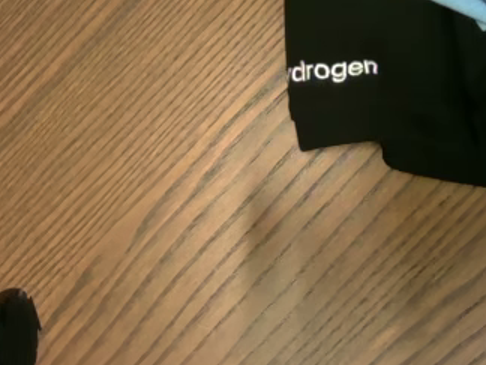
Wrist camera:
Robot self-check: advance 20 centimeters in gripper direction; still short of the black garment at (x=455, y=95)?

No.

Left/right offset of the black garment at (x=455, y=95) with respect to the end effector?

Right by 8 centimeters.

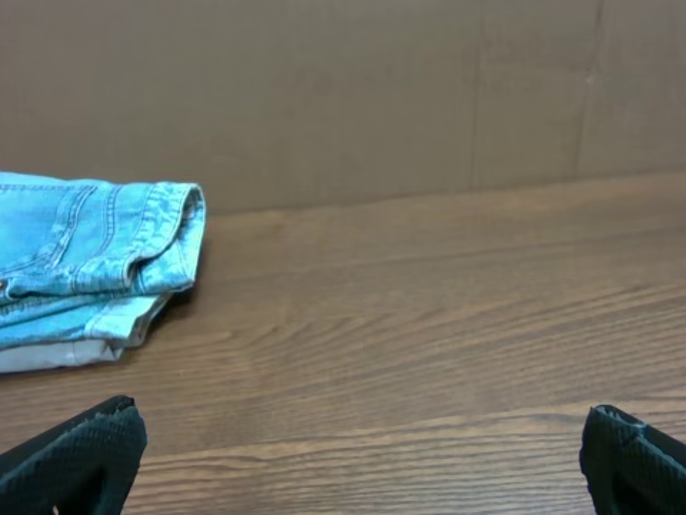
Robot self-check: advance 22 centimeters in gripper direction; still short of the denim?

Yes.

Left/right offset of the denim with respect to the end effector?

Left by 27 centimeters.

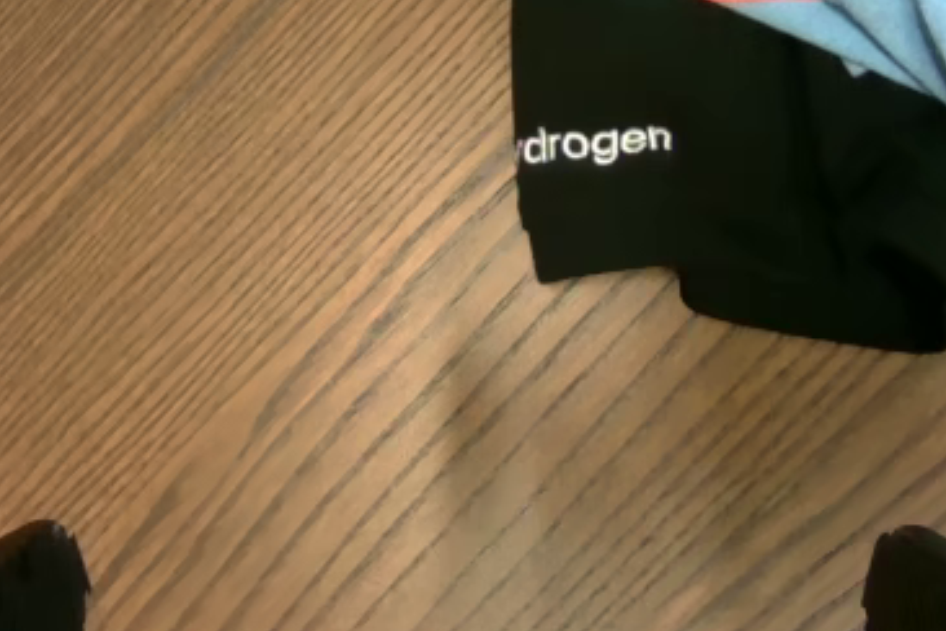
Robot self-check: advance 5 centimeters in gripper direction; still short of the black garment at (x=758, y=171)?

Yes.

Left/right offset of the black garment at (x=758, y=171) with respect to the end effector?

Right by 7 centimeters.

